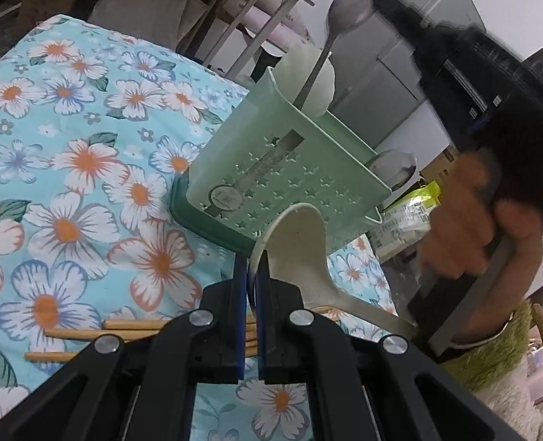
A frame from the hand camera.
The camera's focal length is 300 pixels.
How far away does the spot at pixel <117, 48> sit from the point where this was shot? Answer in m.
0.316 m or so.
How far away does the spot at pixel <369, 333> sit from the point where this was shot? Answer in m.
0.341 m or so.
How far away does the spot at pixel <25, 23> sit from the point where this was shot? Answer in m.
0.679 m or so.
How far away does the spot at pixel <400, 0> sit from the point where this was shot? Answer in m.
0.139 m or so.
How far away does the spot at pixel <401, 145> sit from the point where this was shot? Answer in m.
2.242 m or so.
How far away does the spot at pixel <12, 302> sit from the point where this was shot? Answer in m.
0.122 m or so.
